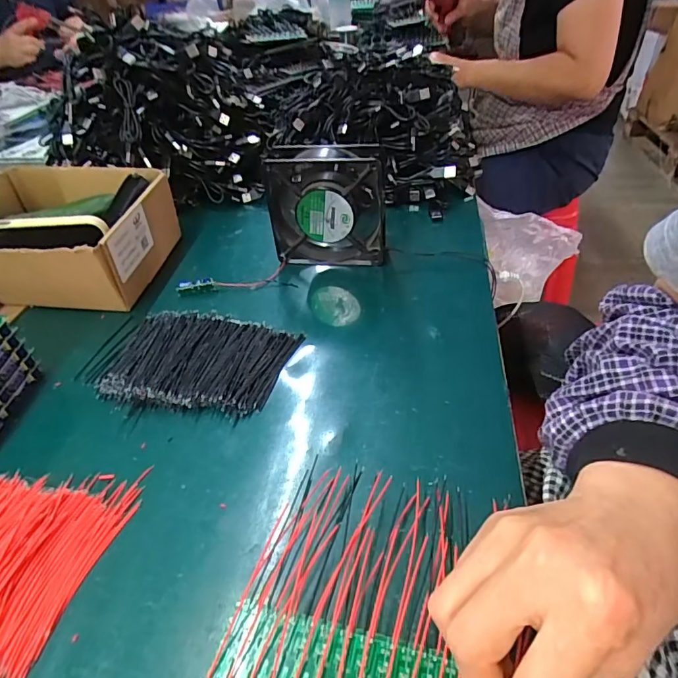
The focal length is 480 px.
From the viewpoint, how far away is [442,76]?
0.660 m

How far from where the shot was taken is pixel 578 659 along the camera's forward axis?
174 millimetres

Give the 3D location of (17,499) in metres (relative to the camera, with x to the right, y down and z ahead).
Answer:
(-0.214, 0.107, 0.316)

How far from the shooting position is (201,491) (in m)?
0.335

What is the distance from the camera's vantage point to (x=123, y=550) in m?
0.306

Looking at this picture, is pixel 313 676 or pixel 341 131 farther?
pixel 341 131

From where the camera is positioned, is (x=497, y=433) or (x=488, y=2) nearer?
(x=497, y=433)

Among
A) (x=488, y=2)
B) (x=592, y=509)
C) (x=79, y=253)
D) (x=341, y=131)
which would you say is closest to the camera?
(x=592, y=509)

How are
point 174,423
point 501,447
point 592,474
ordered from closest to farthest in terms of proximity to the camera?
point 592,474, point 501,447, point 174,423

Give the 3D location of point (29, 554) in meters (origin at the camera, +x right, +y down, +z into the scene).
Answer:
(-0.191, 0.133, 0.294)

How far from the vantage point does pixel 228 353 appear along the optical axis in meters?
0.421

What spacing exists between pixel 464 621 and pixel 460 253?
40.1 centimetres

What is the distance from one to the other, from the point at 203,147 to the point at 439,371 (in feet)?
1.451

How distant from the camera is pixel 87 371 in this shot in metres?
0.433

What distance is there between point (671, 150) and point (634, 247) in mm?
692

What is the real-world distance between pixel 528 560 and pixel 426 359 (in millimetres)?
227

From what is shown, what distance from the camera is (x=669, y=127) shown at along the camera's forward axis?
78.90 inches

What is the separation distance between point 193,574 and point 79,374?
232 mm

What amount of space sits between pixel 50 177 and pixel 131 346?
0.285 meters

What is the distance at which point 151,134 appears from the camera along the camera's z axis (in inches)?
23.28

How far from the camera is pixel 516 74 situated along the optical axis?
895mm

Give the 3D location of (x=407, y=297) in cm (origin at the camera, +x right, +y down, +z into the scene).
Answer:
(7.0, -4.2, 48.7)
